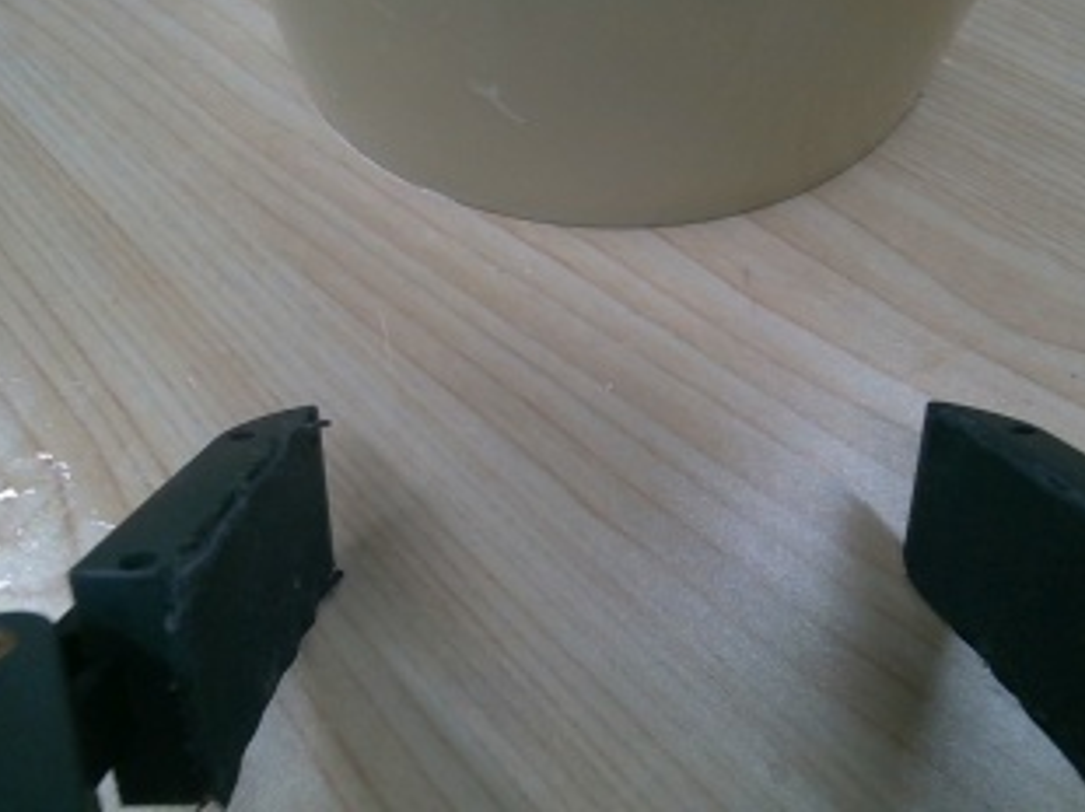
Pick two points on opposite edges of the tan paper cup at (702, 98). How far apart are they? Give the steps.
Actual size ~ 10.4 cm
Endpoints: (316, 98), (911, 98)
Size in pixels = 911 - 316 = 595 px
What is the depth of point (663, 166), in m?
0.117
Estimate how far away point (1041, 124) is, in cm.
14.2
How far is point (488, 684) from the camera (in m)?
0.095
